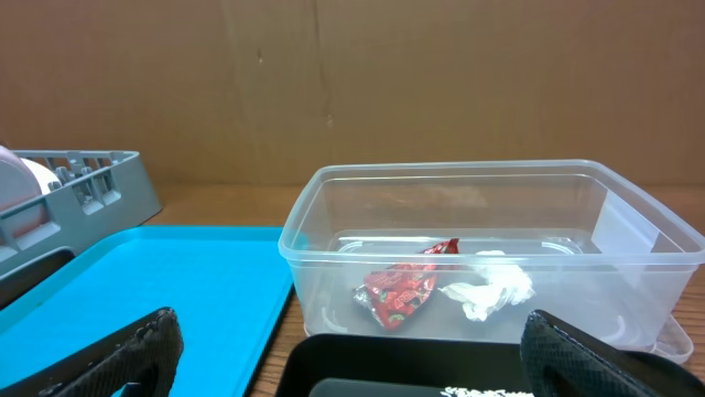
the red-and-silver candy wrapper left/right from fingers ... Right 35 millimetres
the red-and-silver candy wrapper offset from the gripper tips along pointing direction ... 152 millimetres
